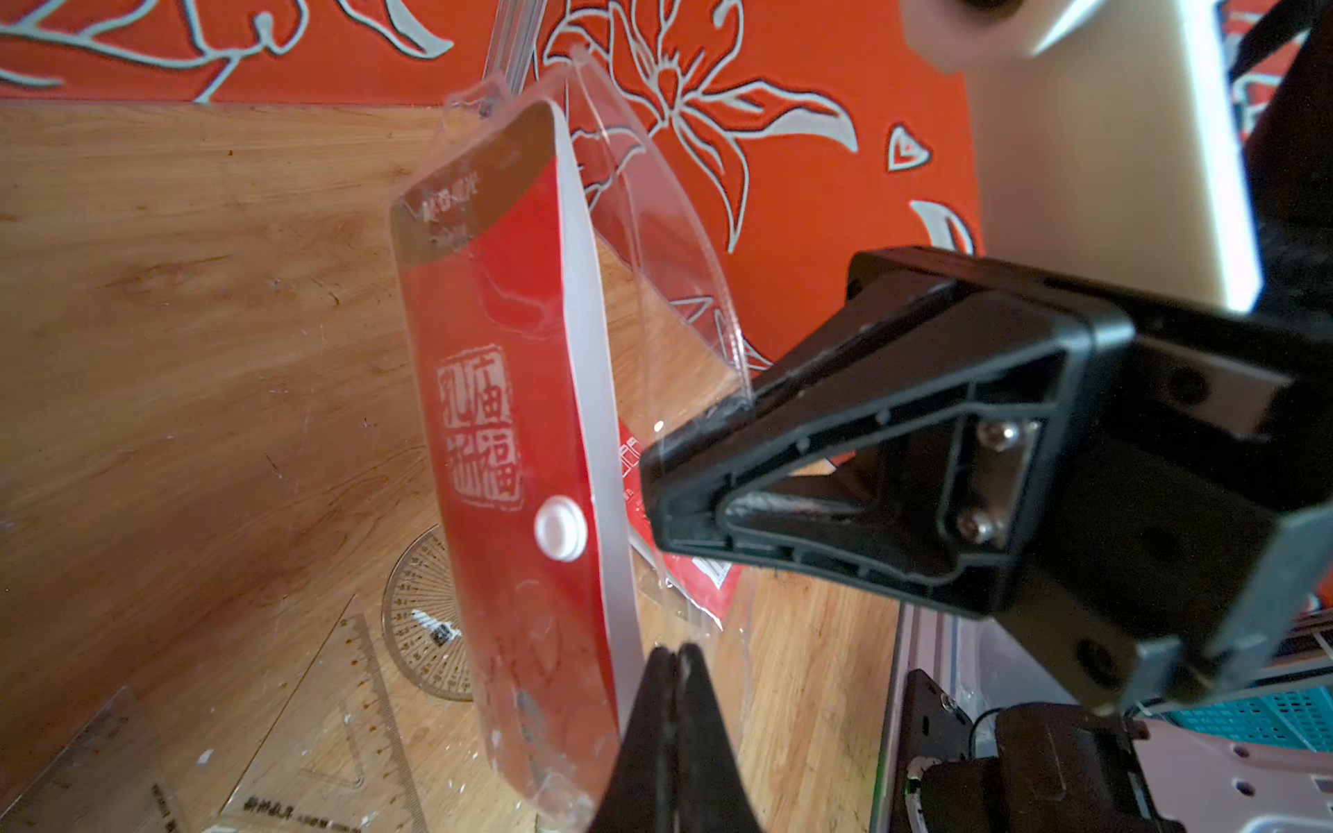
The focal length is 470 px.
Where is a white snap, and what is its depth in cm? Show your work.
Pixel: (562, 525)
Endpoints: (560, 495), (560, 561)
Span in the image = 561 - 495 = 66 px
True span: about 1.4 cm
Distance from the camera = focal length * true span / span in the image = 470 * 1.4 / 66 = 10.0 cm
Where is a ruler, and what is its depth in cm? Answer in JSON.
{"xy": [132, 805], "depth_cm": 17.5}
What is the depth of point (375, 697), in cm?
22.6
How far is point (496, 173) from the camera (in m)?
0.10
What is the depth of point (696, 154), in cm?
53.8
